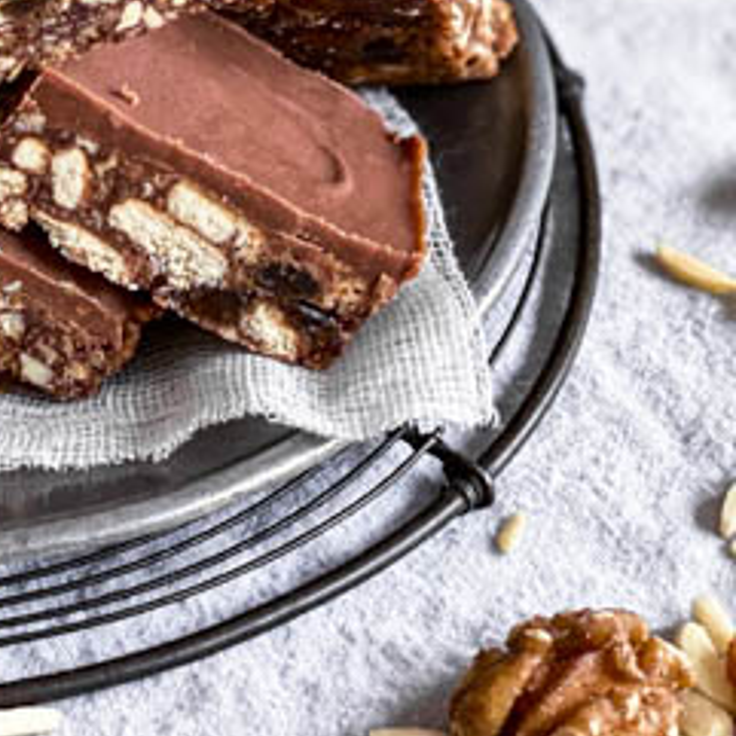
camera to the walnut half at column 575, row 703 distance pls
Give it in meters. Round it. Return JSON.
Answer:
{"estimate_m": 0.56}
